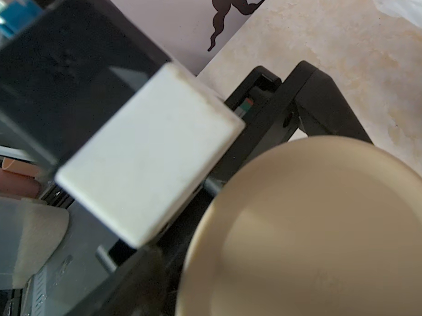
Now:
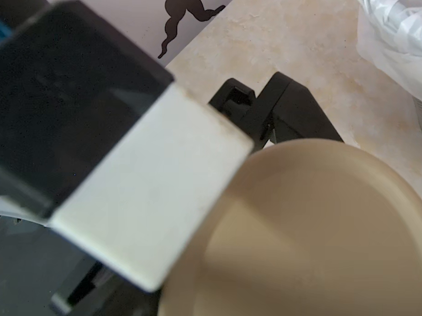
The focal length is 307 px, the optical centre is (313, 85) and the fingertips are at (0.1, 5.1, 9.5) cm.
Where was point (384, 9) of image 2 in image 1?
out of view
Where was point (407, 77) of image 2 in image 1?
[409, 7]
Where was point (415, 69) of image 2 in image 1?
out of view
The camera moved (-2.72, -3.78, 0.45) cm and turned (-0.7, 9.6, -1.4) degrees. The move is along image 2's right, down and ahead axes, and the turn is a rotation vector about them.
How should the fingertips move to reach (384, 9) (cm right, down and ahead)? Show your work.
In image 1: out of view, so can't triangulate
Depth: about 15.4 cm
Right of the camera: about 3.5 cm
Down from the camera: about -3.5 cm
Offset = (right, down, depth) - fingertips = (3.5, -3.5, 15.4) - (0.1, 5.1, 9.5) = (3.4, -8.6, 5.9) cm
Would the fingertips close on that exact spot? no
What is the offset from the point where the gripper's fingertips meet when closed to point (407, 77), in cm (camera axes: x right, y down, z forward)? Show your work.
In image 1: (409, 7)
Lens distortion: small
With the camera's turn undone = (409, 7) rotated by (0.7, -9.6, 1.4) degrees = (357, 8)
Parallax in y = 8 - 77 = -69 px
Pixels from centre = 8 - 85 = -77 px
Depth = (focal length * move down - pixels from centre * move ahead) / parallax = (307 * (-3.78) - (-77) * 0.45) / (-69) = (-1160.46 - (-34.65)) / (-69) = -1125.81 / (-69) = 16.3 cm
Right of the camera = (x - centre x) * depth / focal length = (407 - 313) * 16.3 / 307 = 5.0 cm
Down from the camera = (y - centre y) * depth / focal length = (77 - 85) * 16.3 / 307 = -0.4 cm
Offset = (right, down, depth) - fingertips = (5.0, -0.4, 16.3) - (0.1, 5.1, 9.5) = (4.9, -5.5, 6.8) cm
Would the fingertips close on that exact spot? no
